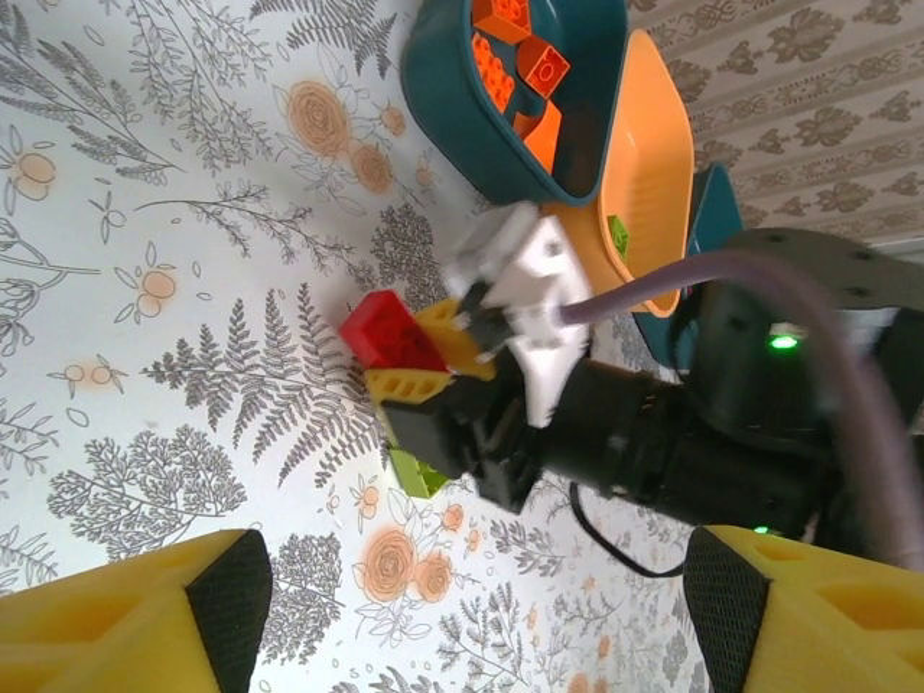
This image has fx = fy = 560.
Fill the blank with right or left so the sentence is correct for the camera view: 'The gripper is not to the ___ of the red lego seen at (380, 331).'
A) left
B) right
A) left

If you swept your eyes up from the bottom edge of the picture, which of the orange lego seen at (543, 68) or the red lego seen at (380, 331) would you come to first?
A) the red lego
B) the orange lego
A) the red lego

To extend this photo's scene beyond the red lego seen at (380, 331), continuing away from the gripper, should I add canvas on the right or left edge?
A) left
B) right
A) left

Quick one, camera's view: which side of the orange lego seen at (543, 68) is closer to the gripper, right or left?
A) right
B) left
B) left

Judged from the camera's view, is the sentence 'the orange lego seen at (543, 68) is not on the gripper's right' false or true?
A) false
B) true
A) false

